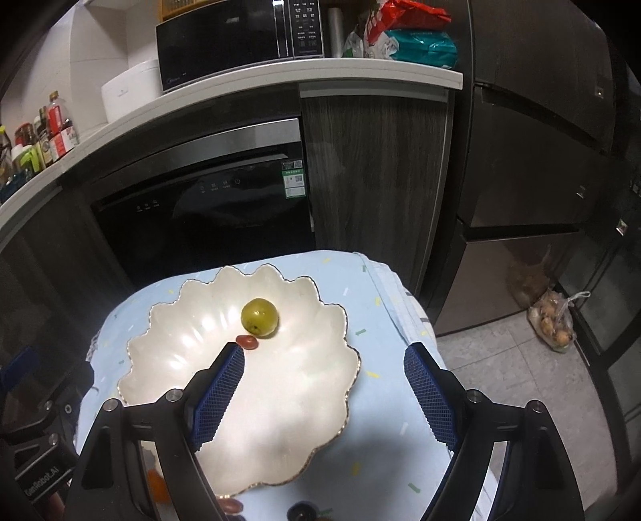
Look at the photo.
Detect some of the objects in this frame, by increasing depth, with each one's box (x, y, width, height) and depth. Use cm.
1. white scalloped bowl: [119, 265, 241, 232]; 25.0 cm
2. green round fruit: [241, 298, 38, 39]; 29.2 cm
3. red date: [236, 335, 22, 15]; 29.6 cm

